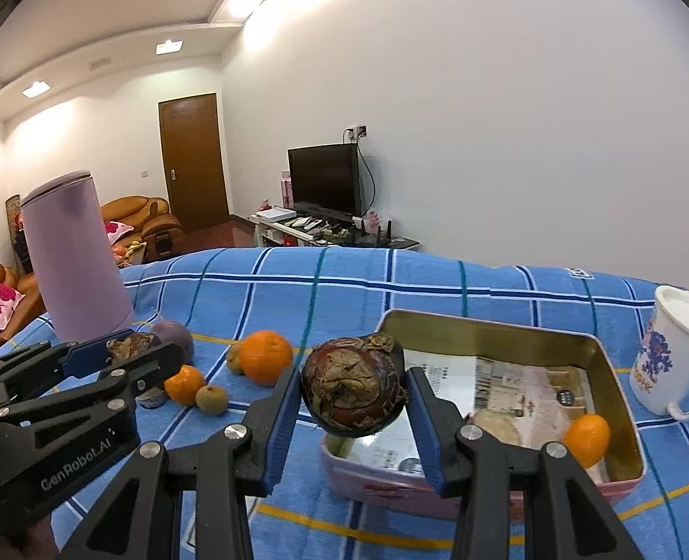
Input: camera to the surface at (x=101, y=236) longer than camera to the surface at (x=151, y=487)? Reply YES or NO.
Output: YES
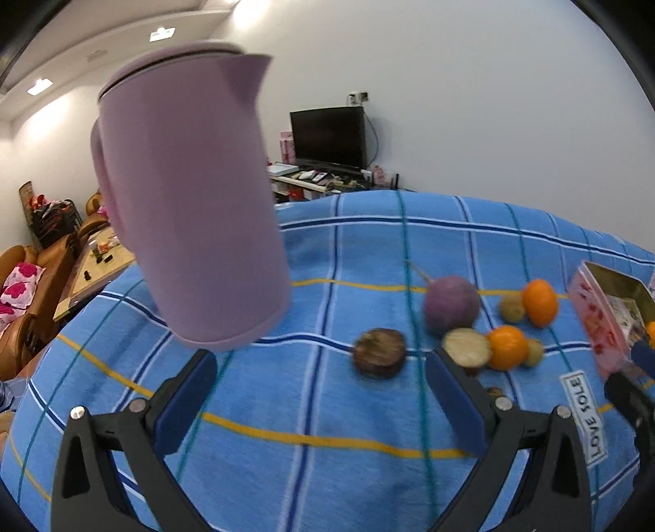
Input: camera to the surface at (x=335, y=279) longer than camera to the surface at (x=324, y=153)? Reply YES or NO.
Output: NO
